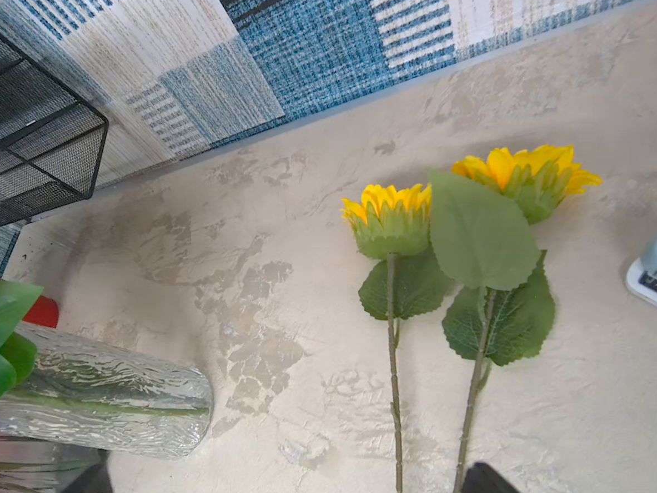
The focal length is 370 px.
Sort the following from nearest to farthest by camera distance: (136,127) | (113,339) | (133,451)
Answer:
(133,451)
(113,339)
(136,127)

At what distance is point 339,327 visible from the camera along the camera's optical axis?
0.34m

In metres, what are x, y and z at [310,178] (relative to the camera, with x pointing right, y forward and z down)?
(-0.023, 0.432, -0.071)

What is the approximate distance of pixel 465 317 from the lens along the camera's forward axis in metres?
0.30

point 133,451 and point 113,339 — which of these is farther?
point 113,339

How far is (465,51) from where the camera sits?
43.8cm

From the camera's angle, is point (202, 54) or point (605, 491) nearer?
point (605, 491)

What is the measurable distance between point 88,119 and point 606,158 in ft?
1.96

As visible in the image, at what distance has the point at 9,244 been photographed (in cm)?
69.2

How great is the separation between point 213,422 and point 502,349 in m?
0.26

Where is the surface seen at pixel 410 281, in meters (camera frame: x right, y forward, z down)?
(0.065, 0.311, 0.027)

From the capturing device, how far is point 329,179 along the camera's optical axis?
0.42m

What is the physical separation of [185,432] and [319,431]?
0.13 metres

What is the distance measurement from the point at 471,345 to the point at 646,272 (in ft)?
0.37

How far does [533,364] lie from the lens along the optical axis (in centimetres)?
26.9

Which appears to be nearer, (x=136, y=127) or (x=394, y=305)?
(x=394, y=305)

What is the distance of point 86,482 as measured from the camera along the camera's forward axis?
0.08 meters

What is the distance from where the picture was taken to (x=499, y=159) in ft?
0.90

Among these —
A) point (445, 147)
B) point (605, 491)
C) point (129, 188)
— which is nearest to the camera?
point (605, 491)

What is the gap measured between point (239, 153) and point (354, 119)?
0.16 m

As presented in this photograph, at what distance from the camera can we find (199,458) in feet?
1.08

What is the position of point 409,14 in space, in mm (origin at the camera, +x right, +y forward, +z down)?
(79, 411, -218)

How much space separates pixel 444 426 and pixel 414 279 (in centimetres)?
10.4
